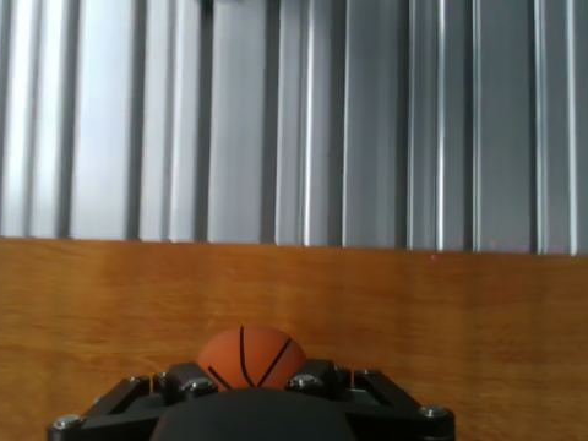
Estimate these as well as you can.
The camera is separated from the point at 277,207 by 32 centimeters.
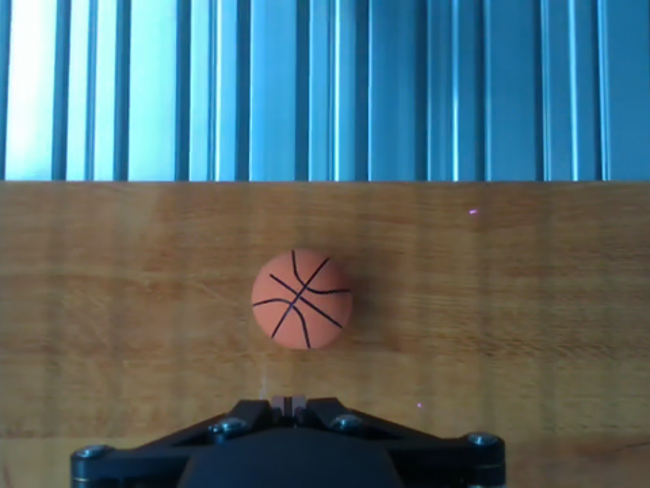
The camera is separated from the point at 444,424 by 39 centimeters.
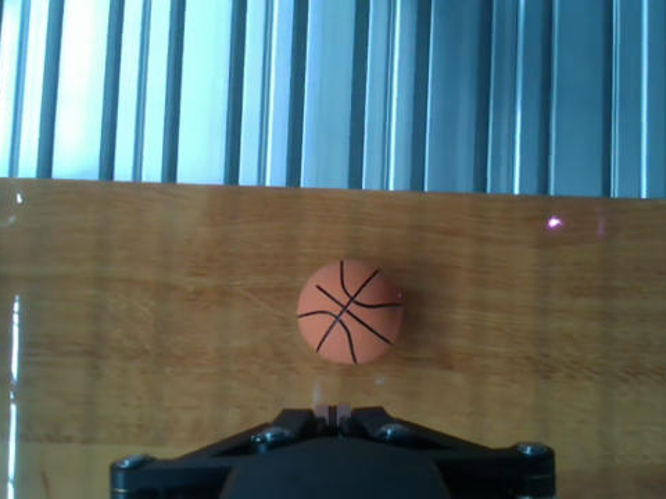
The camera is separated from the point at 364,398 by 38 centimeters.
